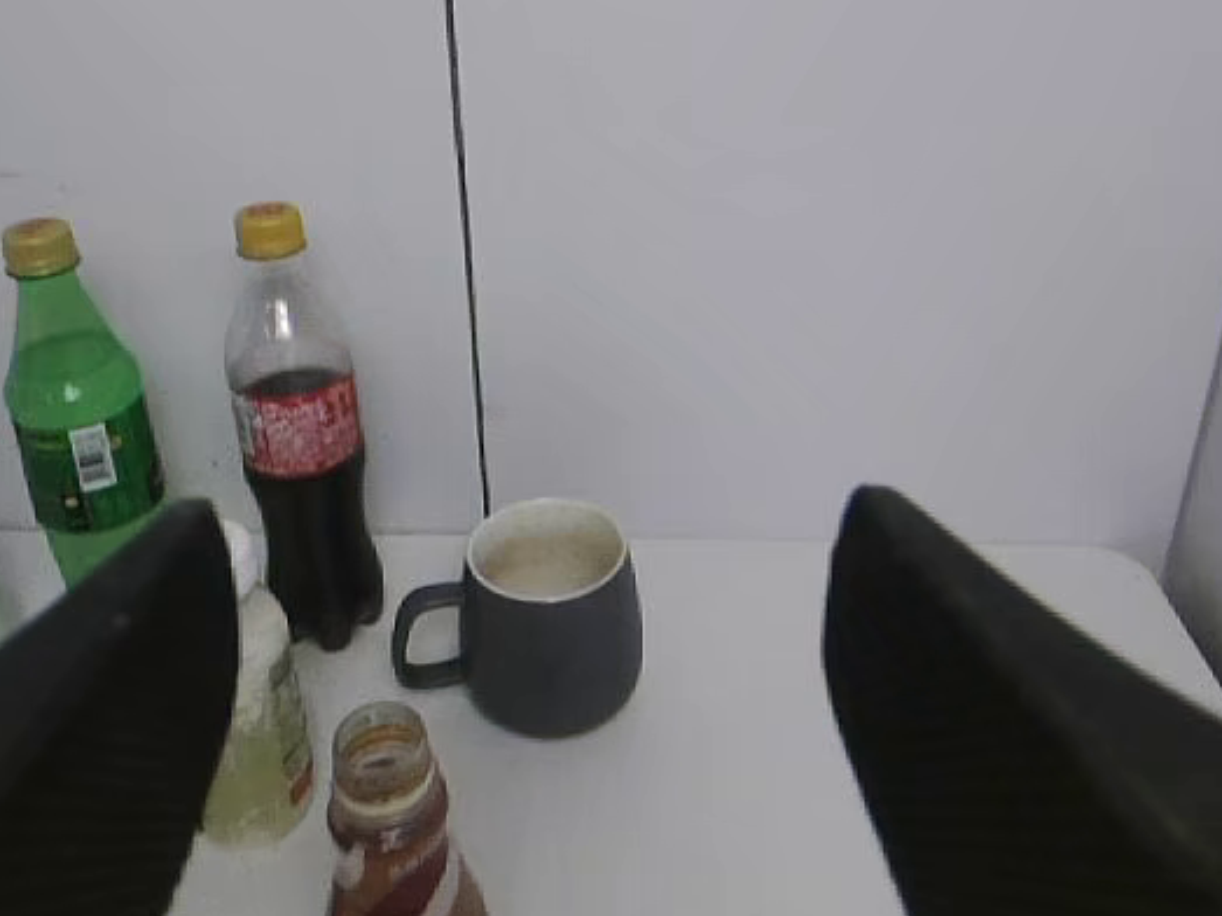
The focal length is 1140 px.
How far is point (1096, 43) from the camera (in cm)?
52.7
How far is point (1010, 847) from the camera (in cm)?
8.1
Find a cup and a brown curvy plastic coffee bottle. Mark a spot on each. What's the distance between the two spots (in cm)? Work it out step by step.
Cup: at (566, 667), depth ≈ 51.4 cm
Brown curvy plastic coffee bottle: at (405, 891), depth ≈ 34.7 cm
Offset across the image ≈ 5.5 cm
Depth offset = 51.4 - 34.7 = 16.7 cm
Distance = sqrt(offset across the image^2 + depth offset^2) = sqrt(5.5^2 + 16.7^2) = 17.6 cm
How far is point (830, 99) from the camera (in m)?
0.549
